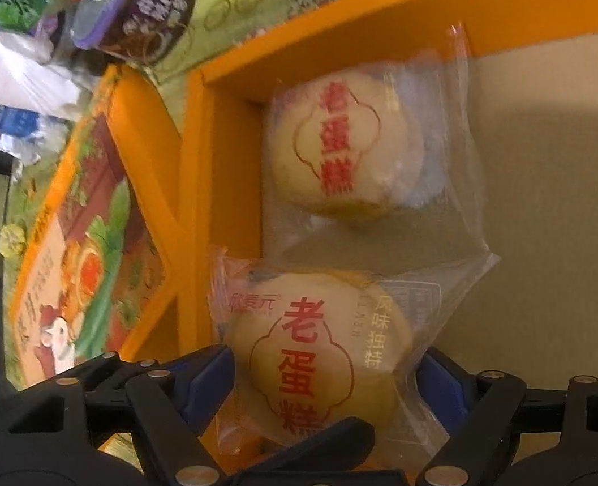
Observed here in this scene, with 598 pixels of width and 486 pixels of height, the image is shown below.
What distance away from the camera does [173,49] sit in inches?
13.99

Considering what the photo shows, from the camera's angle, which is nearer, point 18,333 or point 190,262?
point 190,262

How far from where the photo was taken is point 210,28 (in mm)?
324

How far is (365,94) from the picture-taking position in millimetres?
170

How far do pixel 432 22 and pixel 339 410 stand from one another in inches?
6.49

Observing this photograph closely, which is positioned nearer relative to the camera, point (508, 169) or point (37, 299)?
point (508, 169)

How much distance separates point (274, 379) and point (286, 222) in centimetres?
13.1

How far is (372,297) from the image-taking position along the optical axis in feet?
0.43

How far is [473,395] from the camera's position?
89 mm

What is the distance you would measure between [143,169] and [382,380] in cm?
23.6

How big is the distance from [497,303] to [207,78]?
19.2 centimetres

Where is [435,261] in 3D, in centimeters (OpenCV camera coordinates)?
(6.3, 0.8, 19.2)

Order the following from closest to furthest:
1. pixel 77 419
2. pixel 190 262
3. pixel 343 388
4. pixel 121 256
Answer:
pixel 77 419 → pixel 343 388 → pixel 190 262 → pixel 121 256

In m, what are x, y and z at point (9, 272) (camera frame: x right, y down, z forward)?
(-0.523, 0.049, 0.646)

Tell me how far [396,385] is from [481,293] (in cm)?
8.3

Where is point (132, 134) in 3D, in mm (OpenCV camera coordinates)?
(-129, -84, 308)

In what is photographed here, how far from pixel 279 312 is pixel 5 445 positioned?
9.2 centimetres

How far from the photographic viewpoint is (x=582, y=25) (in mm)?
146

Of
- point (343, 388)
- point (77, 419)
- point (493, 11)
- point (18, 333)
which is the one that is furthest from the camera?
point (18, 333)

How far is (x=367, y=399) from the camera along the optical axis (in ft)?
0.39

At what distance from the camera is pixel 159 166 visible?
0.938 feet

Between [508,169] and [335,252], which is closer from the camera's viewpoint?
[508,169]

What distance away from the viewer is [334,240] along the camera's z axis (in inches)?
8.93
